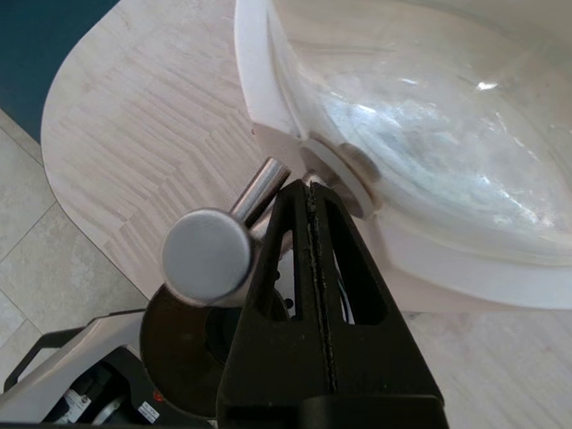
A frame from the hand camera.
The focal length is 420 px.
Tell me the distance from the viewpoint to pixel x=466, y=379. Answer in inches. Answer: approximately 12.6 inches
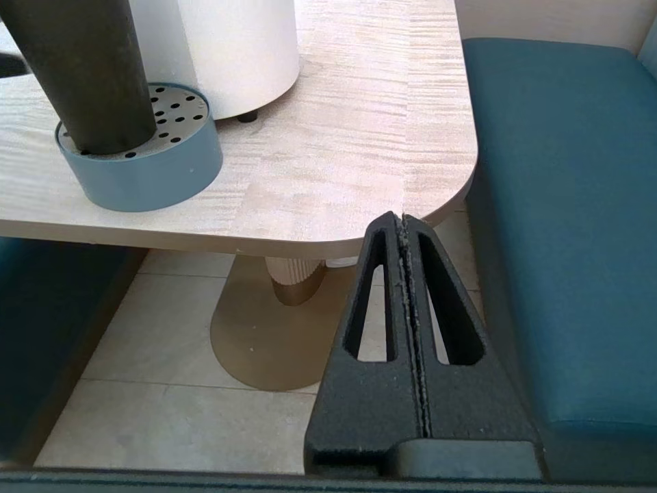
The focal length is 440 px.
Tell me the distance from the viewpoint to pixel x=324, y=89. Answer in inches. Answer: approximately 18.0 inches
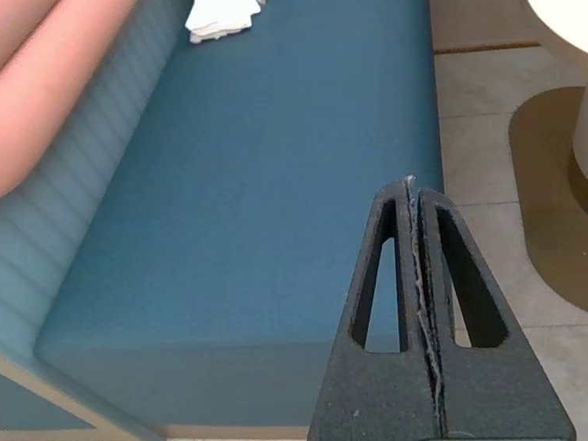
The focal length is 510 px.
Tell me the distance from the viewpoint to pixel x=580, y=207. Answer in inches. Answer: approximately 46.2 inches
